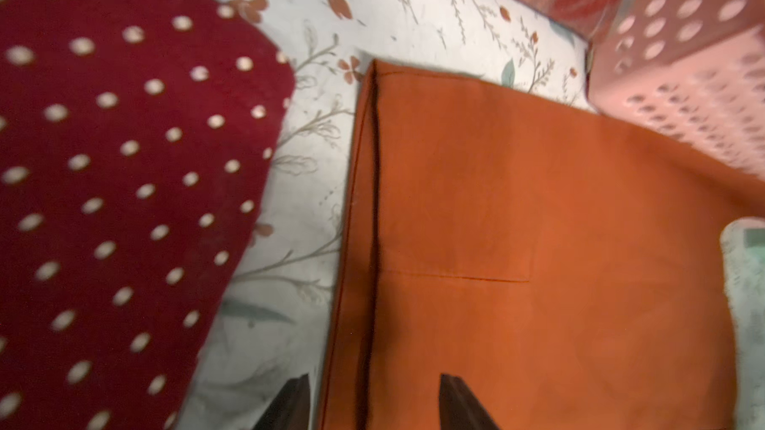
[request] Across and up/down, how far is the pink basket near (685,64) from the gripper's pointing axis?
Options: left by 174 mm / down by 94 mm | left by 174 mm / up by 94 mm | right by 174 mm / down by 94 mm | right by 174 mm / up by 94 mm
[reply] right by 174 mm / up by 94 mm
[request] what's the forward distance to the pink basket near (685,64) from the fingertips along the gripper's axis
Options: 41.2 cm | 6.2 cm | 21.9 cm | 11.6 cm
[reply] 11.6 cm
